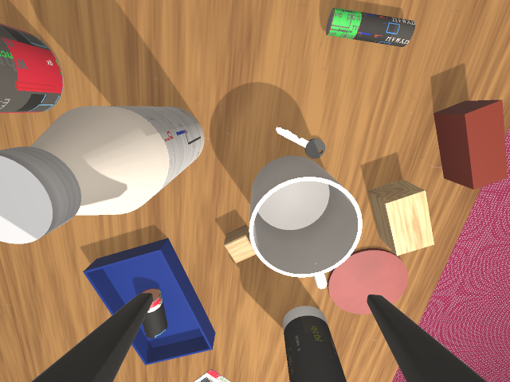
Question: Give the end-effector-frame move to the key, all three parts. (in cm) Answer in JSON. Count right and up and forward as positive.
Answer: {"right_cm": 4.8, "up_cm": 3.4, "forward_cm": 16.3}

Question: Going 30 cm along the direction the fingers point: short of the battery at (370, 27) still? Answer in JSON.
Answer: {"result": false}

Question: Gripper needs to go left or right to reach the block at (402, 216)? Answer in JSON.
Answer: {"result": "right"}

